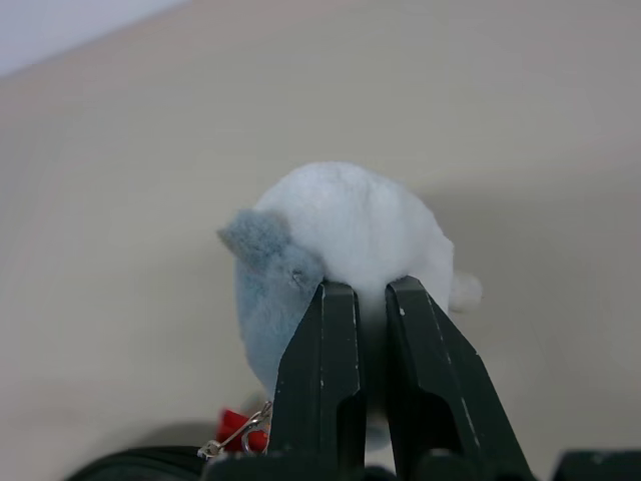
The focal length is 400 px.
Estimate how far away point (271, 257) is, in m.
0.097
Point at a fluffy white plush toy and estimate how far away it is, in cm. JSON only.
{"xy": [339, 222], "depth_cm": 9.4}
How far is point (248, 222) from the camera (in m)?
0.099
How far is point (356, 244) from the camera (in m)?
0.092
